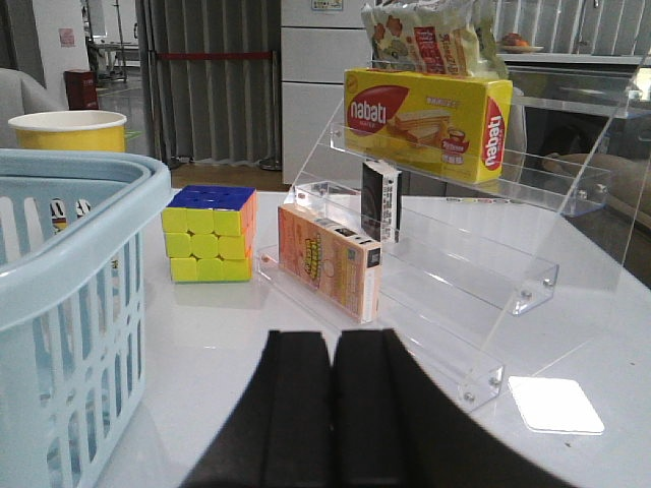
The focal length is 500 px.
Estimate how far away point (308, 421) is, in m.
0.08
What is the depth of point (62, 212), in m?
0.37
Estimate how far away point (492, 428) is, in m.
0.38
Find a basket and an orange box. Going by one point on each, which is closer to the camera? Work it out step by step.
Basket: at (57, 404), depth ≈ 25.3 cm
Orange box: at (437, 124), depth ≈ 49.0 cm
Depths: 25.3 < 49.0
Closer: basket
